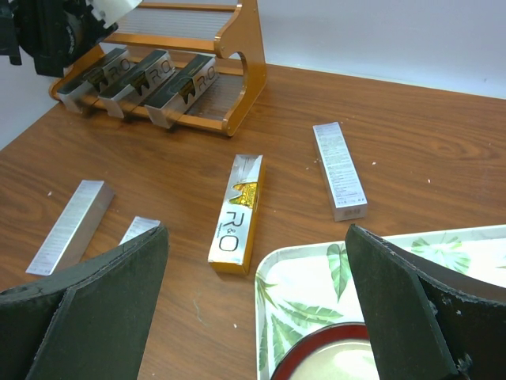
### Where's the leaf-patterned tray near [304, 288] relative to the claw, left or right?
right

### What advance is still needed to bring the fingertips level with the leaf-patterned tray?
roughly 0.082 m

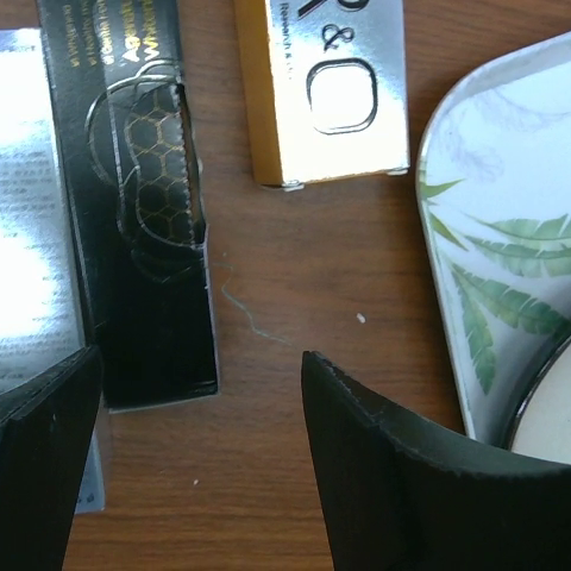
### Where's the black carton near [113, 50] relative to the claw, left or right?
left

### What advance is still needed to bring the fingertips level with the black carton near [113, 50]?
roughly 0.058 m

